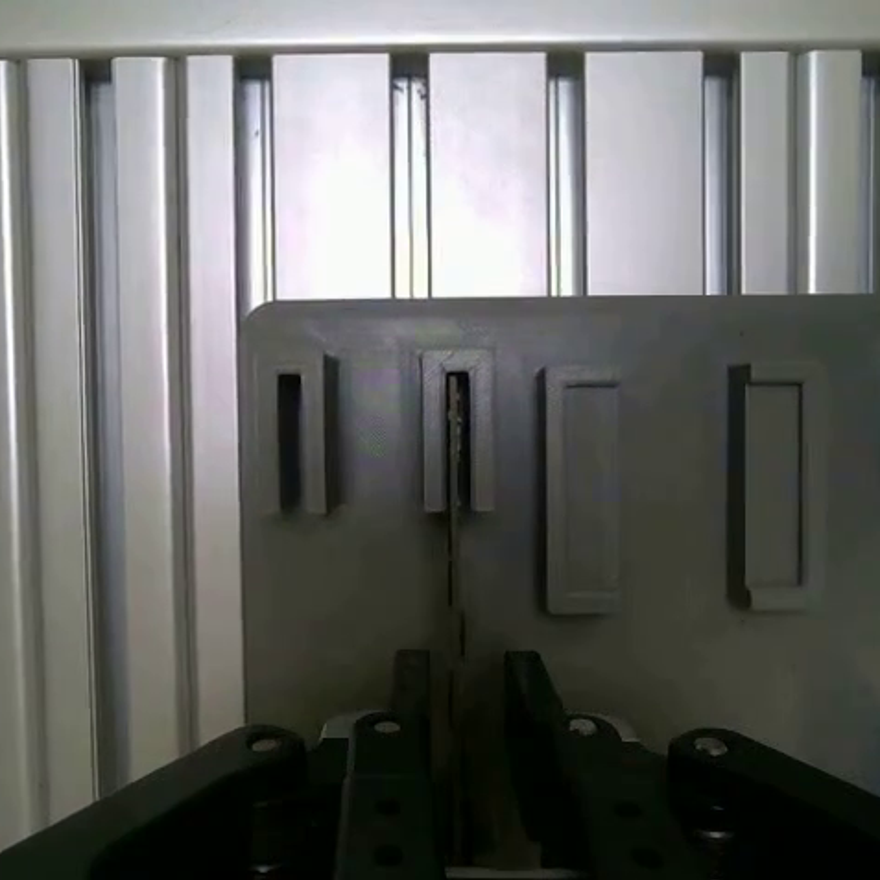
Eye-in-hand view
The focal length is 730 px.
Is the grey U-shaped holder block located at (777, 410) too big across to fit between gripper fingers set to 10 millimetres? Yes.
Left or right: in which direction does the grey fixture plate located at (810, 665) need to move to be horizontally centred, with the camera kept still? left
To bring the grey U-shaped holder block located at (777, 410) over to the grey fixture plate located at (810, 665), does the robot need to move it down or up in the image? down
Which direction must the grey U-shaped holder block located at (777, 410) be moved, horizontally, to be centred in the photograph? left
